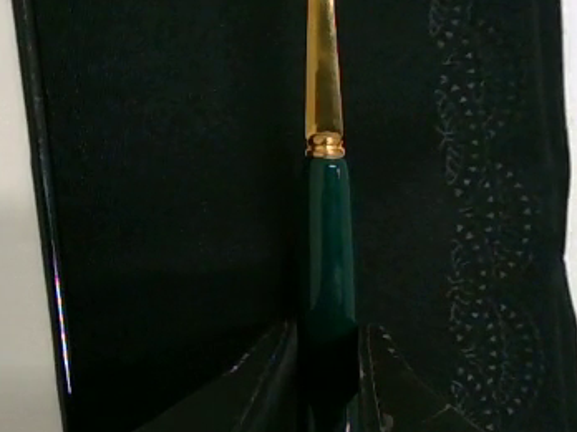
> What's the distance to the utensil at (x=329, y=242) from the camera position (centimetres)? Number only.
14.0
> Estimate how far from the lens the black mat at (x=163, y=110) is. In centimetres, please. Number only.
14.7
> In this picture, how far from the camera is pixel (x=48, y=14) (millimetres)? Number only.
140
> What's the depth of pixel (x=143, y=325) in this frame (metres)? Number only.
0.144
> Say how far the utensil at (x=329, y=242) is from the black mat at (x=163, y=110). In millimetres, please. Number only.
46
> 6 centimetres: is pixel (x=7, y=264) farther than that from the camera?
yes
